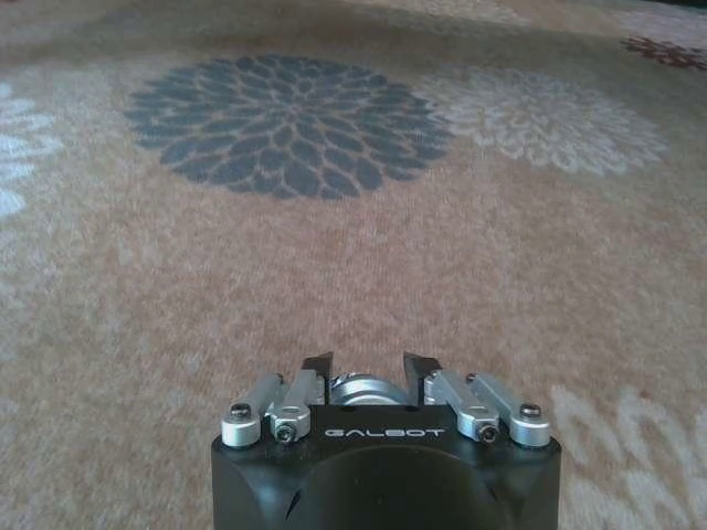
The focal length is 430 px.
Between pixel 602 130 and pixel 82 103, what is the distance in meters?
0.647

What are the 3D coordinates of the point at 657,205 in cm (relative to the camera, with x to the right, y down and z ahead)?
(32.7, -6.7, 45.2)

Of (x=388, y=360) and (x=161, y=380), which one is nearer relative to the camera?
(x=161, y=380)

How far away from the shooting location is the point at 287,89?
0.564 m

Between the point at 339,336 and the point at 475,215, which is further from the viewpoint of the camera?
the point at 475,215

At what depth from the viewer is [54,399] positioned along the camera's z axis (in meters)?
0.235

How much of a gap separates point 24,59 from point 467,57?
653 mm

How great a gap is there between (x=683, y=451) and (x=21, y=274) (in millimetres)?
439

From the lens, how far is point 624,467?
0.243m

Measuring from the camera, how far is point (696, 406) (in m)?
0.277

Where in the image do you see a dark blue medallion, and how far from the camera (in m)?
(288, 125), 0.494 m

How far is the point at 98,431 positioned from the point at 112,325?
2.83 inches

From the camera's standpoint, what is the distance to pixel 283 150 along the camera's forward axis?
452mm

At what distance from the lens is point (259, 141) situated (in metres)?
0.460

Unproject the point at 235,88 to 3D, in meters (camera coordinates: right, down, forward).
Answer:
(-0.144, -0.230, 0.548)

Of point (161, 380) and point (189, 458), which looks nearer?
point (189, 458)

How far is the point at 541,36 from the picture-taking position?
0.897 metres

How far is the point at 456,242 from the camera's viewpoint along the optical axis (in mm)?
374
